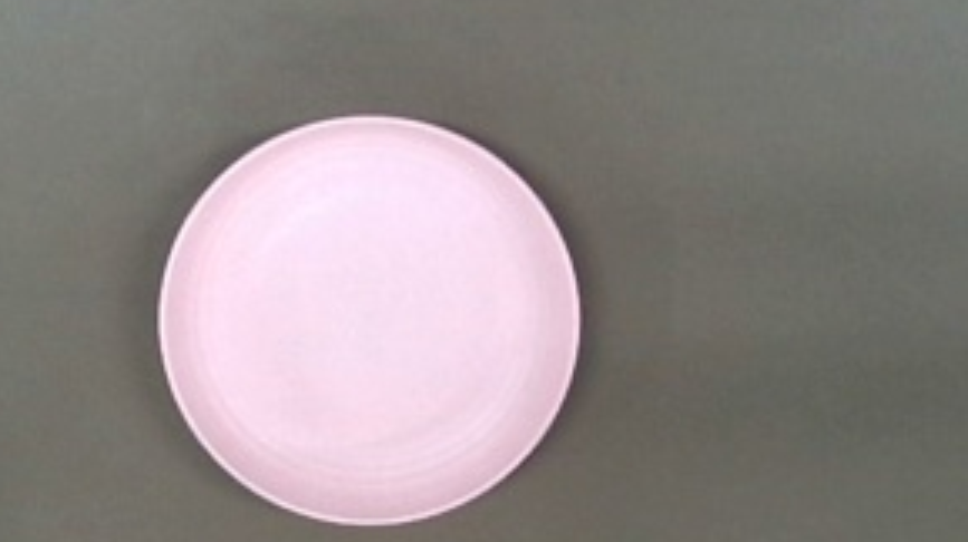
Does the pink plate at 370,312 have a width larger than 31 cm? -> nope
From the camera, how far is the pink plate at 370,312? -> approximately 637 mm
